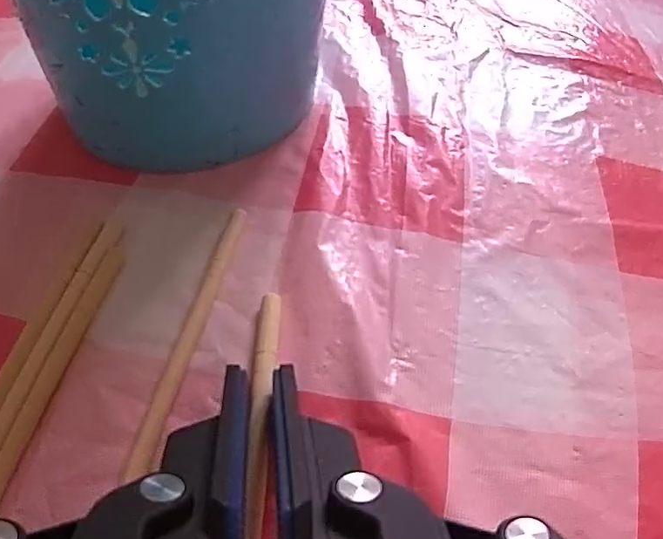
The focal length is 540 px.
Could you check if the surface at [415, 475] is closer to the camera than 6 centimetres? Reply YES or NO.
NO.
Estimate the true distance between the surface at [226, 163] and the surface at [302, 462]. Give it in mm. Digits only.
118
